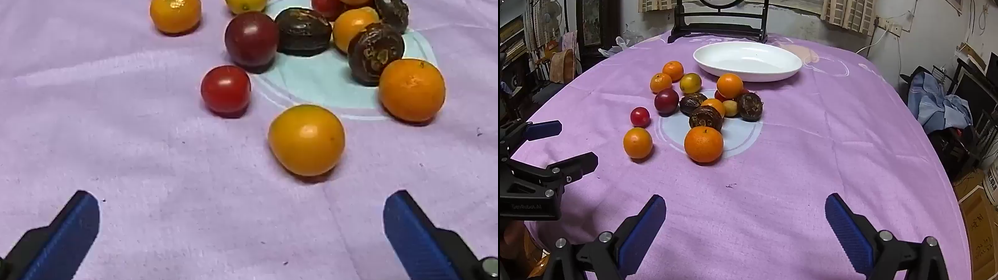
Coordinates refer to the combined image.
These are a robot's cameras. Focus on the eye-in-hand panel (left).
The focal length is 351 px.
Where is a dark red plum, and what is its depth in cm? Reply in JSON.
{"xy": [251, 40], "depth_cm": 23.1}
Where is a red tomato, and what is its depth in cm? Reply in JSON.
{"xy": [226, 90], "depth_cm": 20.7}
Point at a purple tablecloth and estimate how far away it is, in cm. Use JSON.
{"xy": [70, 130], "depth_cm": 21.1}
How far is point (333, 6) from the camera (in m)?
0.286
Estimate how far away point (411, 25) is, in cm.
28.5
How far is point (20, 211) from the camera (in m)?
0.166
